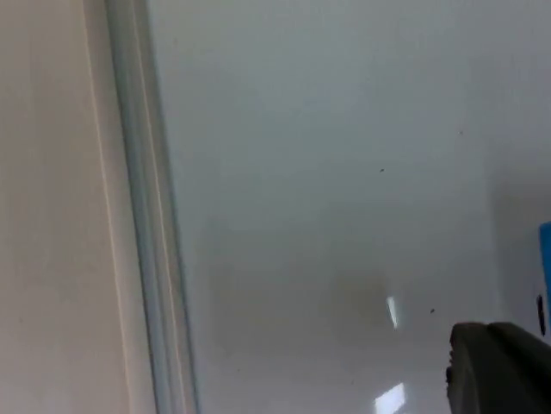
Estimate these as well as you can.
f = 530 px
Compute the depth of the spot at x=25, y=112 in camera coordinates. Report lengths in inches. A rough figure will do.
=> Approximately 6 inches.
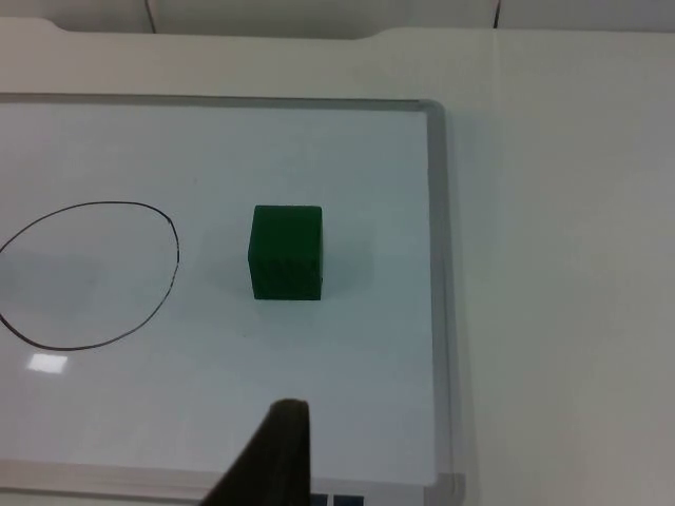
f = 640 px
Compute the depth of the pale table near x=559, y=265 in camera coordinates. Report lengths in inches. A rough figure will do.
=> Approximately 19 inches.
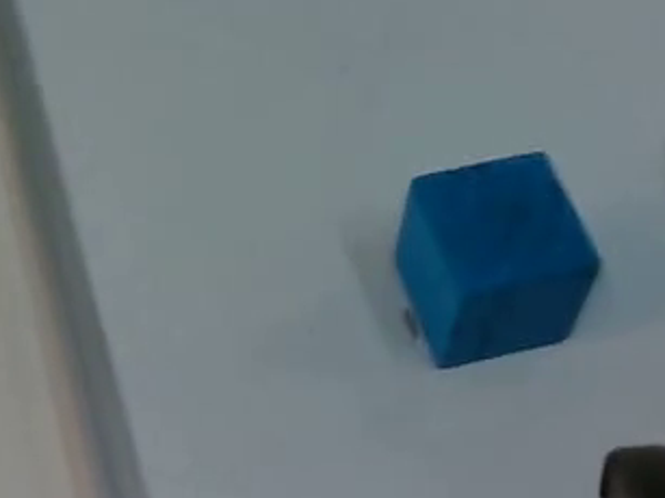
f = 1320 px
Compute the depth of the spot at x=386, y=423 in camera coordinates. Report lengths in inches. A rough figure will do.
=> Approximately 18 inches.
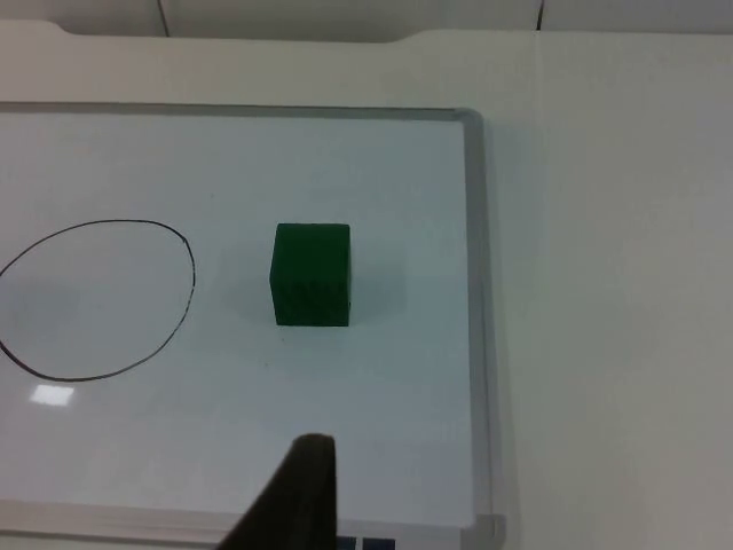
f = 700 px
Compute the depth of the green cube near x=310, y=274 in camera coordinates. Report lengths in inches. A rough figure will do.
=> Approximately 17 inches.
